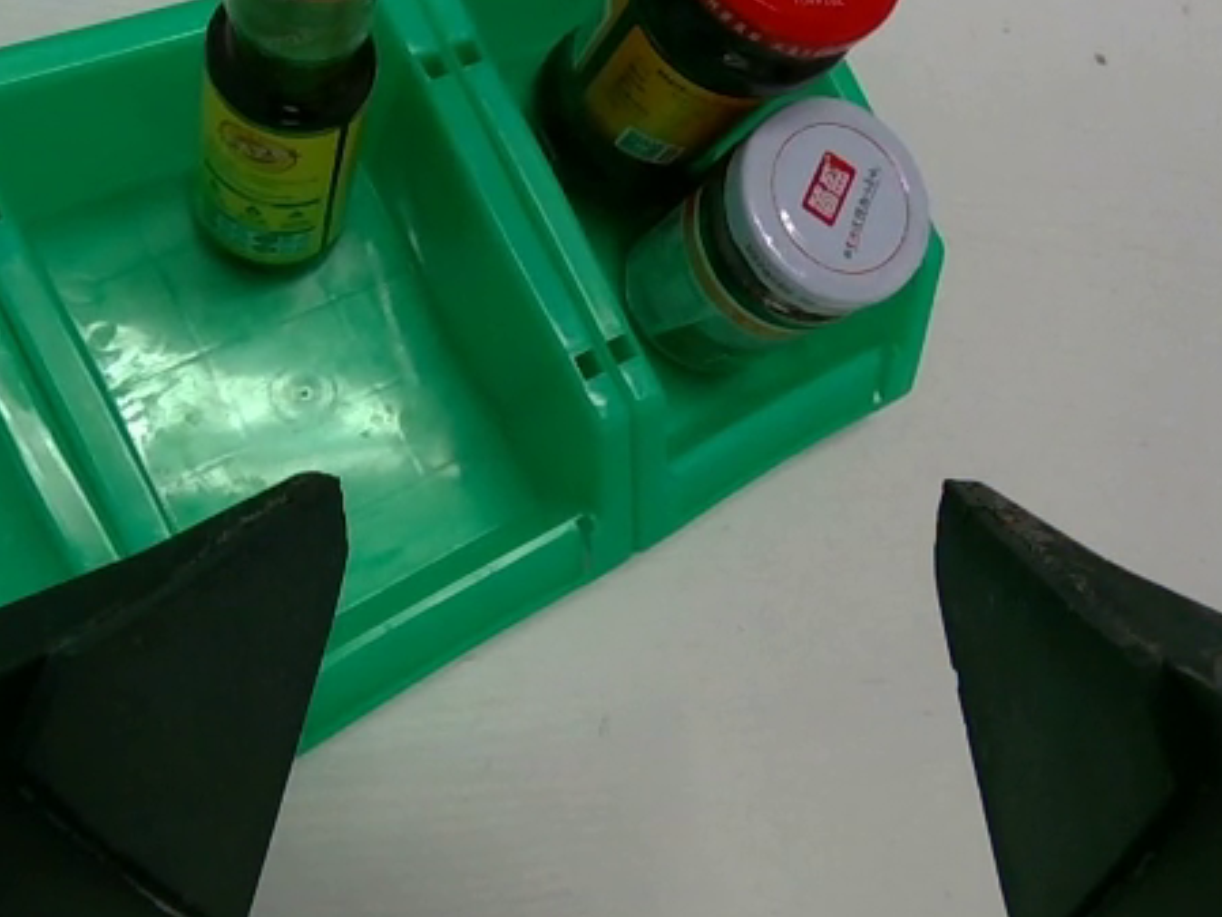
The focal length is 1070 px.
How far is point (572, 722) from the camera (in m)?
0.337
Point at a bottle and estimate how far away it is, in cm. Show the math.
Location: (292, 66)
Edges: (206, 56), (374, 73)
Apparent span = √((374 − 206)² + (73 − 56)²) = 169 px
Actual span ≈ 3.5 cm
Distance from the camera = focal length × actual span ÷ apparent span = 1070 × 3.5 ÷ 169 = 22.2 cm
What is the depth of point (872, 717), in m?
0.380
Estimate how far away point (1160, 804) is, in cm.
7.9
